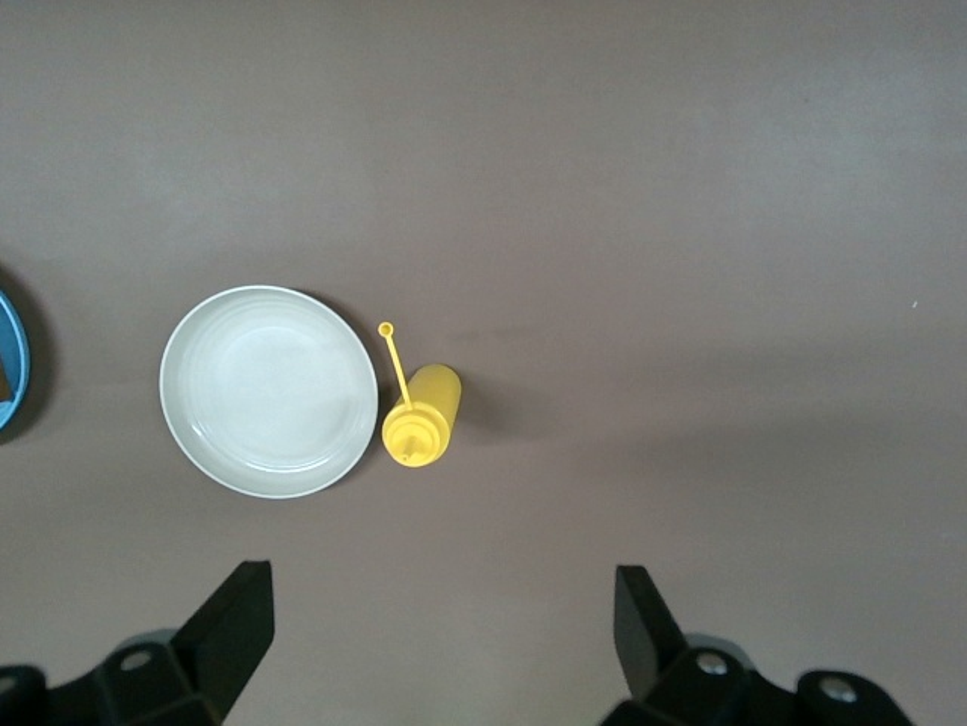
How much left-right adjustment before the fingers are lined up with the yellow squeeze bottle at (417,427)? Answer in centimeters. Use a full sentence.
Compared with the fingertips, the yellow squeeze bottle at (417,427) sits off to the side by 3.4 cm left.
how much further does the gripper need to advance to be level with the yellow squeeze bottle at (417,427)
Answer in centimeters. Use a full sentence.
Along the tool axis, the yellow squeeze bottle at (417,427) sits beyond the tool tip by 23.6 cm.
